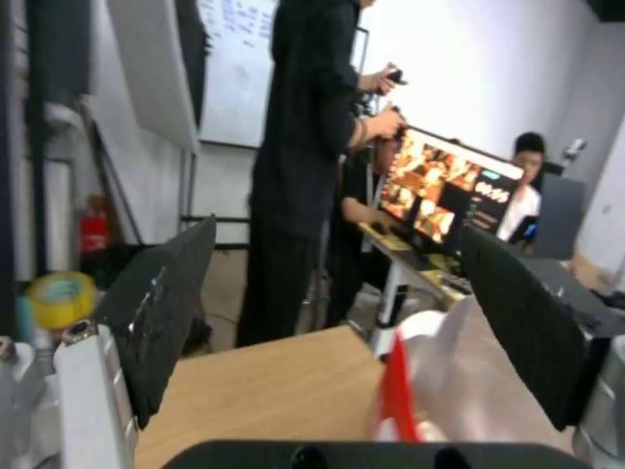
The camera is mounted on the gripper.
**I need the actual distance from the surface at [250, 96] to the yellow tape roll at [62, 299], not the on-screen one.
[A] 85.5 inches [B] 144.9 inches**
A

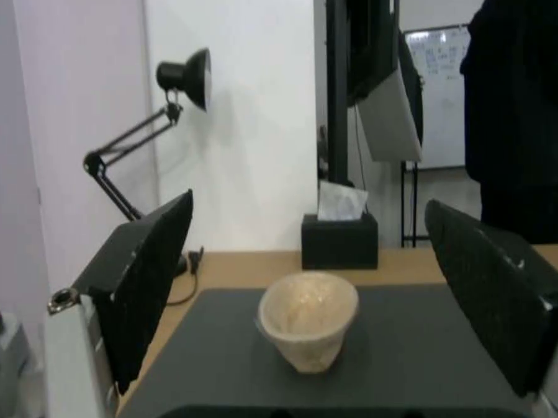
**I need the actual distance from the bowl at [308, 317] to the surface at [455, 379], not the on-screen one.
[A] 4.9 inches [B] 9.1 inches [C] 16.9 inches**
B

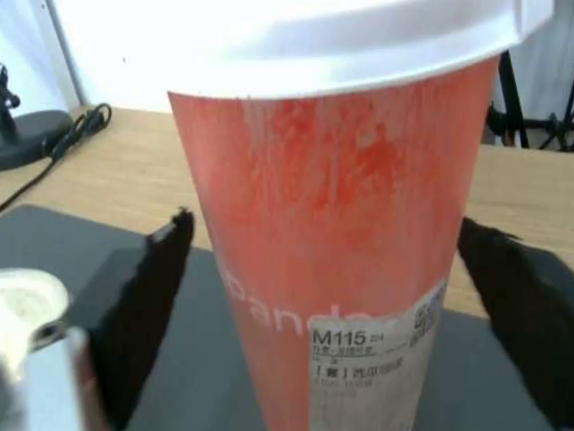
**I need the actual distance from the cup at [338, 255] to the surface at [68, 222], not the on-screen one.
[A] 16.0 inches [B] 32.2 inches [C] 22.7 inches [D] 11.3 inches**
A

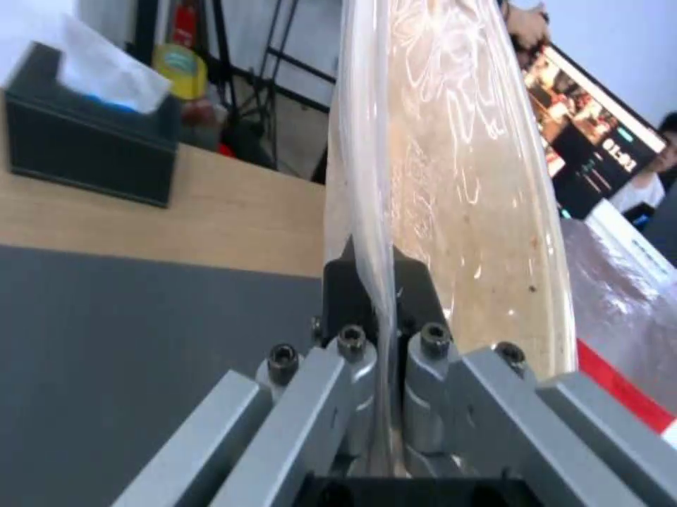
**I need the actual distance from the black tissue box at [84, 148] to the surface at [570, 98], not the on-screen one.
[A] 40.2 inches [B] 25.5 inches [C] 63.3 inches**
C

